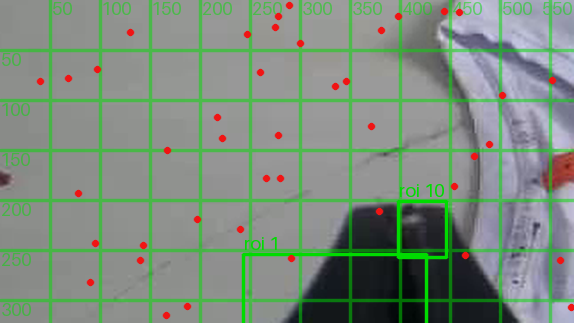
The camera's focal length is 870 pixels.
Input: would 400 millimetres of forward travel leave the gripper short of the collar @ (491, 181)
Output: No
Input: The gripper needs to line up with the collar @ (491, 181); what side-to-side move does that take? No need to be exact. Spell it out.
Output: Right by thirty-nine millimetres
